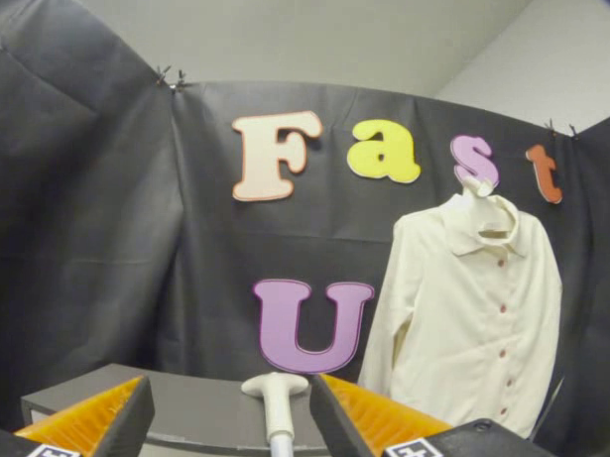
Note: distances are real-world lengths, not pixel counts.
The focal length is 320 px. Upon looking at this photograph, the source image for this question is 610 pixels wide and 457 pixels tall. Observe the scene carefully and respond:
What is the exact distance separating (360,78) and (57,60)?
2461 millimetres

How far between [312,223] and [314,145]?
0.932 feet

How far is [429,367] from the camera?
45.9cm

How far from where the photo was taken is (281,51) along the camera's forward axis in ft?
6.78

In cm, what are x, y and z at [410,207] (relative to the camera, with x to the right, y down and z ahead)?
(30.8, -7.0, 91.1)

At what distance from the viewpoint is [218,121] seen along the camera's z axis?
3.121ft

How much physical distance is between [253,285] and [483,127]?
1085 millimetres

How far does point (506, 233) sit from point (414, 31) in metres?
2.18

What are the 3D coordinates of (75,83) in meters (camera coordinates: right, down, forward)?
(-0.452, -0.362, 0.487)

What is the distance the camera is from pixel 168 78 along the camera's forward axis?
38.54 inches

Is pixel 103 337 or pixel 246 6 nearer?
pixel 103 337

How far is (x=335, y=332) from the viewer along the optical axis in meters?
0.79

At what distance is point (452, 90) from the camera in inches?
96.09

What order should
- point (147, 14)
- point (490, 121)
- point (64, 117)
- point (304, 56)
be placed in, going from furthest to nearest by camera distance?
point (304, 56), point (147, 14), point (490, 121), point (64, 117)

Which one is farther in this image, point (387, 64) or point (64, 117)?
point (387, 64)

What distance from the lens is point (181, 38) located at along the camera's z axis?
70.07 inches

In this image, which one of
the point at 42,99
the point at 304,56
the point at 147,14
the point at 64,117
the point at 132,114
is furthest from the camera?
the point at 304,56

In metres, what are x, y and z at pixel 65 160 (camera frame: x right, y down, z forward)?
(-0.447, -0.161, 0.487)

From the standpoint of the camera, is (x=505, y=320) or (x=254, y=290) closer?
(x=505, y=320)

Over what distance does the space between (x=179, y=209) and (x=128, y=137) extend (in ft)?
0.84

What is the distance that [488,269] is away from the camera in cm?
53.6

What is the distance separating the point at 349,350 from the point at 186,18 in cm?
230.4

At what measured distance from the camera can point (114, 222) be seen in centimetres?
61.0
